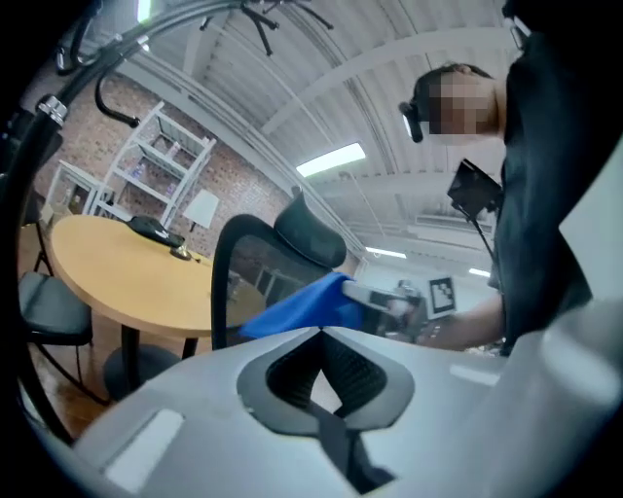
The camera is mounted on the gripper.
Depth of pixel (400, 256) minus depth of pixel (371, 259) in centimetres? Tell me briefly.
I'd say -140 cm.
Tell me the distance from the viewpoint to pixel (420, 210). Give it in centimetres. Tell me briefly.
Roughly 242 cm from the viewpoint.
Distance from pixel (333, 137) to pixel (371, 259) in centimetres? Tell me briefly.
Roughly 395 cm.
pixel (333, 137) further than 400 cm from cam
No.
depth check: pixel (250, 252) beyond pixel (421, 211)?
No.
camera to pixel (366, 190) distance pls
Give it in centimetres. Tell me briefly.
Approximately 234 cm.
